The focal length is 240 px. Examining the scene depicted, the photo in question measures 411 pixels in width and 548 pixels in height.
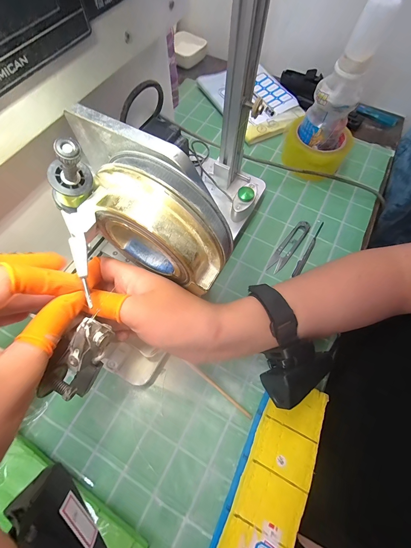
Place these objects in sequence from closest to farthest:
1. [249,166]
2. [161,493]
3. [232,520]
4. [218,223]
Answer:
[218,223]
[232,520]
[161,493]
[249,166]

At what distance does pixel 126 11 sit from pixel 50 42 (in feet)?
0.281

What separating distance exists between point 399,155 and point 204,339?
1.812 feet

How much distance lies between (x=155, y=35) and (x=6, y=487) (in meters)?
0.475

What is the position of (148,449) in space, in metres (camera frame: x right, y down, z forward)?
(-0.062, 0.190, 0.262)

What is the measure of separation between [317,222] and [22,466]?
47.4cm

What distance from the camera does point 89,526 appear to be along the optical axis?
6.40 inches

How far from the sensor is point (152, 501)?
243 millimetres

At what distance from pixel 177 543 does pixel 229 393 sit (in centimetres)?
14.1

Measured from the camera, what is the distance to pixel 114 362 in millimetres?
270

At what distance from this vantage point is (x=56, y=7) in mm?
151

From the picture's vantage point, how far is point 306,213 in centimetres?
38.8

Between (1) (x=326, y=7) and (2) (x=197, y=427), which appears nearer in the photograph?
(2) (x=197, y=427)

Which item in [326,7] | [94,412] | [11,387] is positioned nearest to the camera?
[11,387]

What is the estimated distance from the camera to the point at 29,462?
246 mm

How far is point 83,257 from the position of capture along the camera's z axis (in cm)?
17.0

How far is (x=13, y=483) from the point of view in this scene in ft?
0.778

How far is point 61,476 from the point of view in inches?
6.63

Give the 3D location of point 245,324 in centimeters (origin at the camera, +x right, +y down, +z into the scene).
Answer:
(3.4, 4.4, 20.8)

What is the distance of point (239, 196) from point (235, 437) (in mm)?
300

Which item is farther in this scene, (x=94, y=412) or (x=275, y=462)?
(x=94, y=412)

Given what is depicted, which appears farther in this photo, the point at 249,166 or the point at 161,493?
the point at 249,166

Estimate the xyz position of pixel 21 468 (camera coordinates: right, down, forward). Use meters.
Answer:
(-0.185, 0.195, 0.243)
